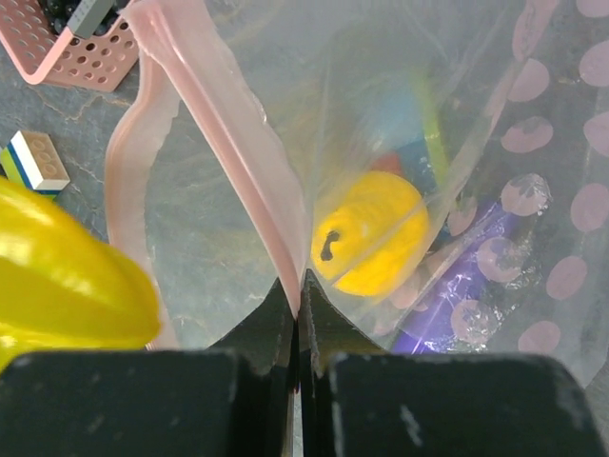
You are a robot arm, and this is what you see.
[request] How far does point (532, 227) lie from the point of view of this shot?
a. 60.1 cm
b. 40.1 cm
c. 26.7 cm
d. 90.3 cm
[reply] c
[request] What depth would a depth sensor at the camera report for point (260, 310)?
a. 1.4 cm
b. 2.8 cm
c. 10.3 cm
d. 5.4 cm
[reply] c
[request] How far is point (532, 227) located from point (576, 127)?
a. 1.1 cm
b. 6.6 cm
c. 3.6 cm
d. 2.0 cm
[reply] b
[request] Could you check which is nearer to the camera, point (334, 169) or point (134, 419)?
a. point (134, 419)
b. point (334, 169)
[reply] a
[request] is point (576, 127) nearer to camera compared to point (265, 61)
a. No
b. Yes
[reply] b
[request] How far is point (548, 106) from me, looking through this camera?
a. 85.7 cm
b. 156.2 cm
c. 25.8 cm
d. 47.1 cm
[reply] c
